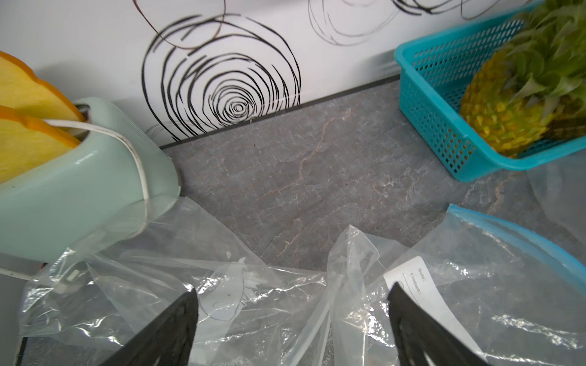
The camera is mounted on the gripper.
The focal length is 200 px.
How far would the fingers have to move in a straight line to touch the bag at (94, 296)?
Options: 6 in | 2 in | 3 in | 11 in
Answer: 11 in
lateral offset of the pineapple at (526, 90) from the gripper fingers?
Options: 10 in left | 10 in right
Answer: 10 in right
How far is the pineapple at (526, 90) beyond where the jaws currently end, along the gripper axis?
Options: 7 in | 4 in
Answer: 7 in
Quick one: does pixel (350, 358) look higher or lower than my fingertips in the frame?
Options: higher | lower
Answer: lower
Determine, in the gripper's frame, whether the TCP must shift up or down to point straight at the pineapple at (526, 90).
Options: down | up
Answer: up
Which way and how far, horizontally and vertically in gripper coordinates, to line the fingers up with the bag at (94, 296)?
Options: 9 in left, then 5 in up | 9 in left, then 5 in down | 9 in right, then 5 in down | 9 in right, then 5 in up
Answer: 9 in left, then 5 in down
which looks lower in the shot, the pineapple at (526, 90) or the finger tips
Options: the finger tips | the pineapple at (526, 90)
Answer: the finger tips
